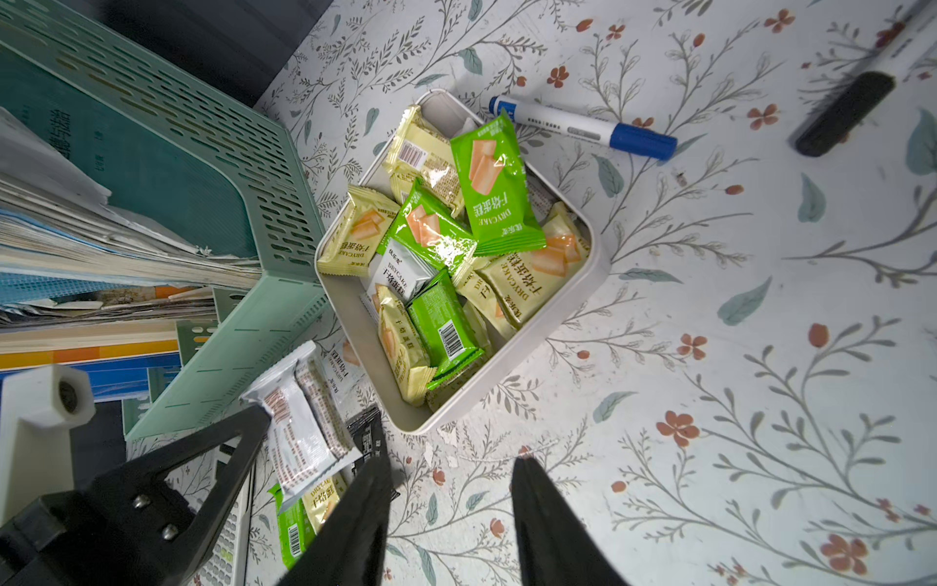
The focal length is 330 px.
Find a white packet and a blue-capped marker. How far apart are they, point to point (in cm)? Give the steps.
White packet: pixel (310, 444), depth ≈ 20.3 cm
Blue-capped marker: pixel (629, 139), depth ≈ 21.8 cm
Difference in the image plane ≈ 27.5 cm
Depth difference = 21.8 - 20.3 = 1.5 cm
Straight-line distance = √(difference in the image plane² + depth difference²) = √(27.5² + 1.5²) = 27.5 cm
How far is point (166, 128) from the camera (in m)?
0.297
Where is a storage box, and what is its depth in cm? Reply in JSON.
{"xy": [447, 113], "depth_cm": 28.1}
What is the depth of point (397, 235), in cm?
28.0
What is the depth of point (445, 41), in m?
0.333
